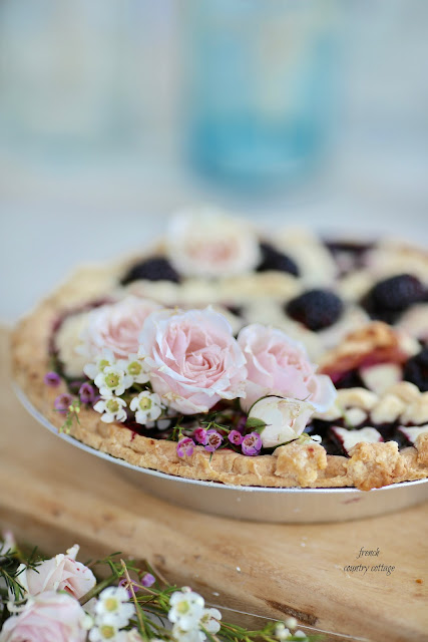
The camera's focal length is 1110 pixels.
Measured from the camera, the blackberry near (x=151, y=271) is 58.4 cm away.
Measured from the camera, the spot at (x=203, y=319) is 44.6 cm away.
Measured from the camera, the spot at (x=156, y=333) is 43.8 cm away.
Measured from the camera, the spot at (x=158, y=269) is 58.6 cm away.
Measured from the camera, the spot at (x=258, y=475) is 43.4 cm away.
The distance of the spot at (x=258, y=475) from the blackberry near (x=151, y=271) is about 18.1 cm.
